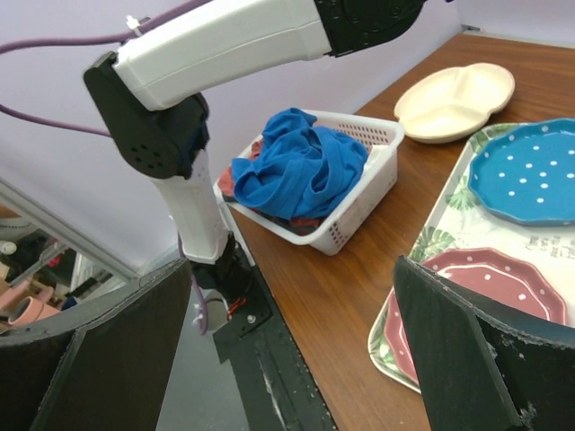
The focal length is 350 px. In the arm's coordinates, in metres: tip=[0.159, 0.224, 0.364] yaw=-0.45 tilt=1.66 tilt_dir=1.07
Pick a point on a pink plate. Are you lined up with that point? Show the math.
Pink plate: pixel (512, 282)
Spot straight below the gripper: below the picture
Error right in the picture ~ 0.116 m
Error up in the picture ~ 0.156 m
Picture right, in the arm's axes = (cos(yaw), sin(yaw)) = (cos(-0.45), sin(-0.45)) = (0.900, -0.435)
Picture up, in the arm's axes = (-sin(yaw), cos(yaw)) = (0.435, 0.900)
Move = error right * picture right + error up * picture up = 0.116 * (0.900, -0.435) + 0.156 * (0.435, 0.900) = (0.172, 0.090) m
New position = tip + move = (0.159, 0.224) + (0.172, 0.090) = (0.331, 0.314) m
Length of the move = sqrt(0.172**2 + 0.090**2) = 0.194 m
Lined up (within 0.02 m)? 0.194 >= 0.02, so no
